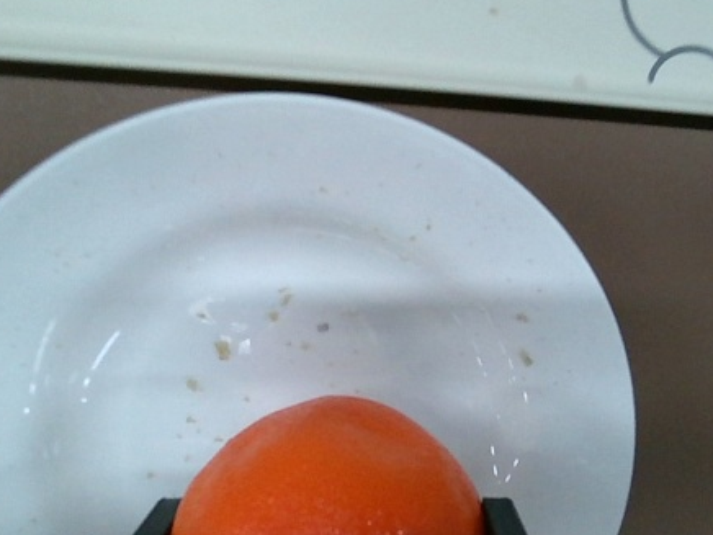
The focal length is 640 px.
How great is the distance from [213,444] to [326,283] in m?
0.069

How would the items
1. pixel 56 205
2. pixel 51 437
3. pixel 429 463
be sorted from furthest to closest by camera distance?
pixel 51 437 → pixel 56 205 → pixel 429 463

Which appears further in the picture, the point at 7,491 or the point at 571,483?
the point at 571,483

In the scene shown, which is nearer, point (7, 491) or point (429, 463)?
point (429, 463)

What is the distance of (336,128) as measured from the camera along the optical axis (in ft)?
0.639

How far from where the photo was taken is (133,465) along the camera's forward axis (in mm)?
219

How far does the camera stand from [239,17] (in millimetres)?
202

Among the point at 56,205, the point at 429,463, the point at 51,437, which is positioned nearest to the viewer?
the point at 429,463

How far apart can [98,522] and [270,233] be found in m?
0.116

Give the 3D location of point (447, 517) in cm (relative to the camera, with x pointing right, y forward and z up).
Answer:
(1.9, 12.8, -5.1)

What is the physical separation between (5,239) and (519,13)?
175mm

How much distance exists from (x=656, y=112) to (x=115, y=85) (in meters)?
0.184

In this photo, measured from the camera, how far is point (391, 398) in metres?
0.225

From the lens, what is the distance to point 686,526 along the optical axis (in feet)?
0.819

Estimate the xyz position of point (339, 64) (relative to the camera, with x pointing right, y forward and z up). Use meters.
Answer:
(-0.005, 0.208, 0.066)

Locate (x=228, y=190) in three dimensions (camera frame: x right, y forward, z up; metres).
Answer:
(-0.040, 0.199, 0.024)

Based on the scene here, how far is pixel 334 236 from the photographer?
21.1cm

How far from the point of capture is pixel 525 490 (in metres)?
0.231

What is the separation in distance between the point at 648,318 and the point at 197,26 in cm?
18.8

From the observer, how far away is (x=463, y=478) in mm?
144

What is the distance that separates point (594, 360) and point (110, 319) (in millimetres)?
165

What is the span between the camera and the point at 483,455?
23.0 centimetres

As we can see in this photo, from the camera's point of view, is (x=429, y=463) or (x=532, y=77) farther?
(x=532, y=77)
